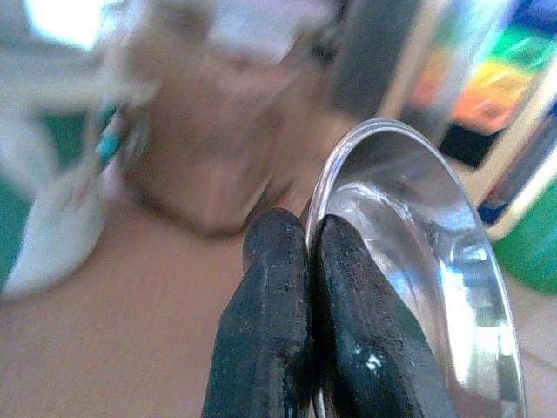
Give the 3D distance separating the surface at column 414, row 261 and the surface at column 175, row 350. Measure in inches. Leave out the unit.
Answer: 5.4
How much distance lies between the surface at column 193, row 179 and the surface at column 276, row 97, point to point? Measure in inches. Leave out the unit.
Answer: 2.7
Estimate how far from the lens the surface at column 175, row 350 is. Measure in inches. Leave out the unit.
Answer: 6.9
Which one is deeper in the image, the surface at column 276, row 97 or the surface at column 406, row 61?
Answer: surface at column 406, row 61
Would you say the surface at column 432, row 89 sits under 5 inches away from the camera? Yes or no?
Answer: no
Tell me how far into the scene the surface at column 193, row 179 sits, measured from the camera. Measure in inches. Leave out the unit.
Answer: 8.2
Which one is closer to the lens, the surface at column 373, row 364 or the surface at column 414, row 261, in this image?
Answer: surface at column 373, row 364
How far from the surface at column 432, row 89 is the surface at column 373, row 364? Measure in inches. Leave out the unit.
Answer: 9.4
